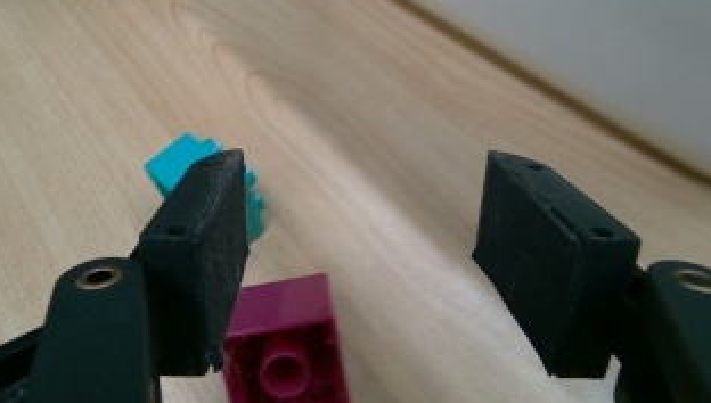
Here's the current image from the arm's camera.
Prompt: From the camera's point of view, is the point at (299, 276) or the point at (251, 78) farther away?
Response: point at (251, 78)

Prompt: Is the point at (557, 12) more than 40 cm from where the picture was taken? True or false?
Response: False.

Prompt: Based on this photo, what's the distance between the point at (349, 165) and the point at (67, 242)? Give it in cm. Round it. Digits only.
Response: 11

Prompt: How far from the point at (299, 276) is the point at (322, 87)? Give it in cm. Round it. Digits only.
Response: 9

